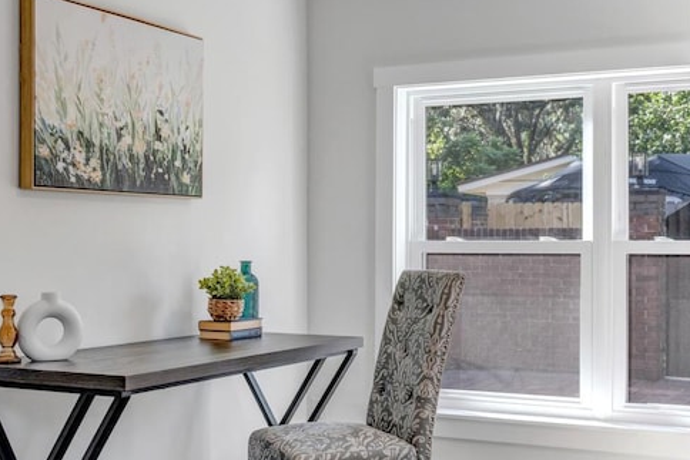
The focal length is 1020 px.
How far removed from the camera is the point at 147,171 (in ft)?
12.5

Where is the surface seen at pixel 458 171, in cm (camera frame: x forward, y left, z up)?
(468, -52, 27)

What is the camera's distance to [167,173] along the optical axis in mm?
3906

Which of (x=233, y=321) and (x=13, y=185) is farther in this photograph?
(x=233, y=321)

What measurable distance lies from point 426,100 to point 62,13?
1.90m

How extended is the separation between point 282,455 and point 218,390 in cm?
113

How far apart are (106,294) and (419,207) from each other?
169 centimetres

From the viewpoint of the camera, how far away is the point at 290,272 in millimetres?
4787

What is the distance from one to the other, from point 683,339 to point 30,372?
262 centimetres

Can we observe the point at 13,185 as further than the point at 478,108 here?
No

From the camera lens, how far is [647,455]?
412 cm

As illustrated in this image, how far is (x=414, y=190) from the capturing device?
479 centimetres

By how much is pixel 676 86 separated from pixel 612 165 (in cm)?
42

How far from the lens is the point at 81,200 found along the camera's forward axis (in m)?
3.55

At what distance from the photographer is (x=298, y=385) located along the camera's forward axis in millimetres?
4846

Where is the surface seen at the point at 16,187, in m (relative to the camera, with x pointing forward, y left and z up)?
(3.28, 1.06, 0.14)

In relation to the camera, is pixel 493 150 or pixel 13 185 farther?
pixel 493 150

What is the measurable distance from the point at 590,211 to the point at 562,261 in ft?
0.82

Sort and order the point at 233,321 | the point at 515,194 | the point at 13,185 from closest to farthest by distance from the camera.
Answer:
the point at 13,185 → the point at 233,321 → the point at 515,194

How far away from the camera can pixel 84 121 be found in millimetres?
3491

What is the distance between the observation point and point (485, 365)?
4.63m

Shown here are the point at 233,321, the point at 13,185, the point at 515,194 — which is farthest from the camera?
the point at 515,194

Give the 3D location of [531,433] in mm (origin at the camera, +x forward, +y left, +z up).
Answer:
(4356, -799, -875)
